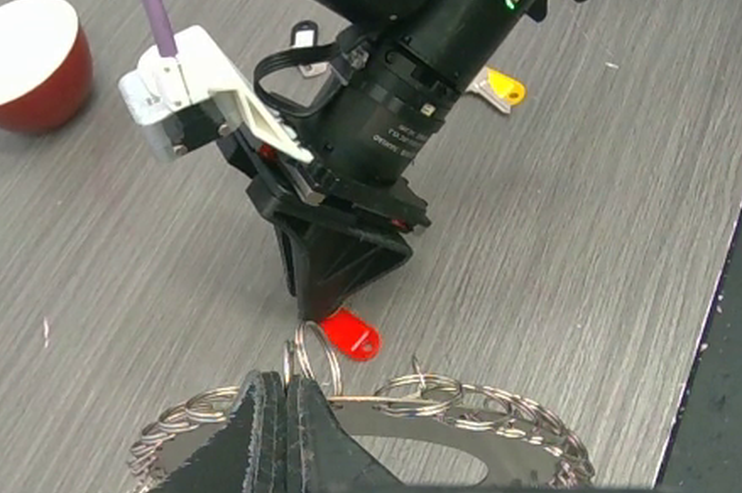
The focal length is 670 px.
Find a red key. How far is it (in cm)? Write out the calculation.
Location: (352, 335)
Edge pixels: (326, 319), (377, 353)
Apparent size = √((377 − 326)² + (353 − 319)²) = 61 px
Physical size ≈ 3.6 cm
Distance from the camera = focal length × physical size / apparent size = 670 × 3.6 / 61 = 39.5 cm
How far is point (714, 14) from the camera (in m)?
0.434
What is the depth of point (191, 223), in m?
0.462
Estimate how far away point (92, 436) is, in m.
0.406
